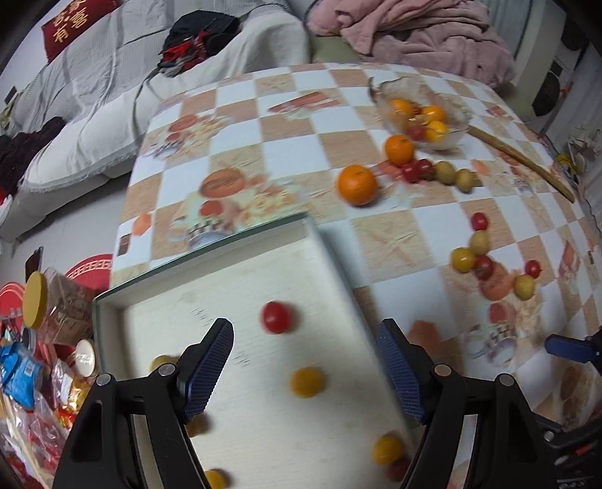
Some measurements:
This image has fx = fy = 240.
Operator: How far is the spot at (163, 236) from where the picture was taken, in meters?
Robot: 0.217 meters
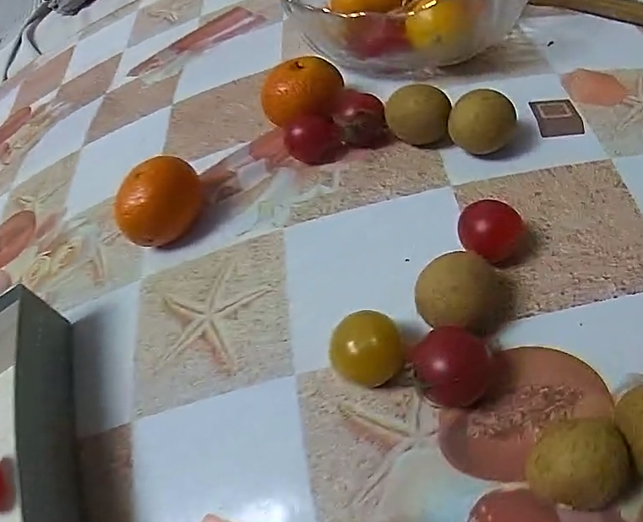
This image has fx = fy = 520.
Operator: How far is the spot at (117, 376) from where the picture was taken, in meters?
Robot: 0.192 meters
